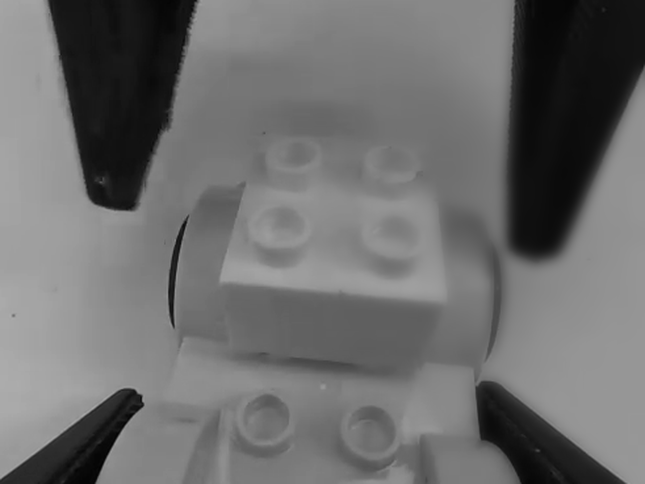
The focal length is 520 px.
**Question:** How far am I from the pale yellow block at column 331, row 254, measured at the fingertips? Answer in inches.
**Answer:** 1.5 in.

